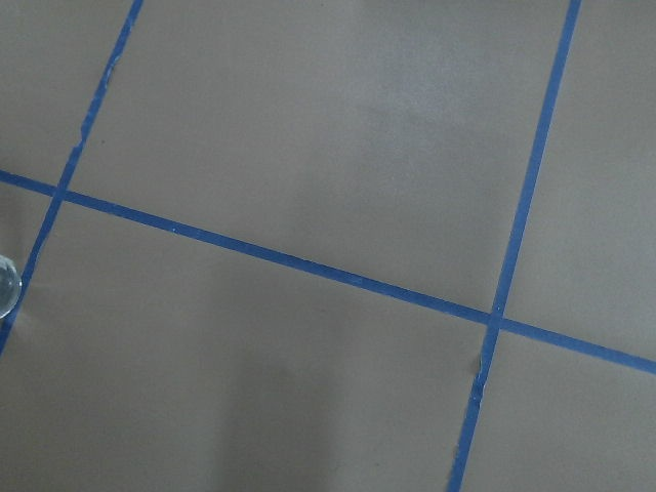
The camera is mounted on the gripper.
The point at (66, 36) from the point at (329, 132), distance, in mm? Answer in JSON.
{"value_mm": 275}
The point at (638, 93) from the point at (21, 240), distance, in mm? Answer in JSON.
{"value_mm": 571}
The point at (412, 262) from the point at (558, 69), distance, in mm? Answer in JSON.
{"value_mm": 225}
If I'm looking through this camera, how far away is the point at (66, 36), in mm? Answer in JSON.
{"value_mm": 457}
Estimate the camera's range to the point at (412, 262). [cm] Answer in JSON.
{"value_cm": 40.9}
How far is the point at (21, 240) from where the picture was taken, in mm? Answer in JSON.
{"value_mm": 425}
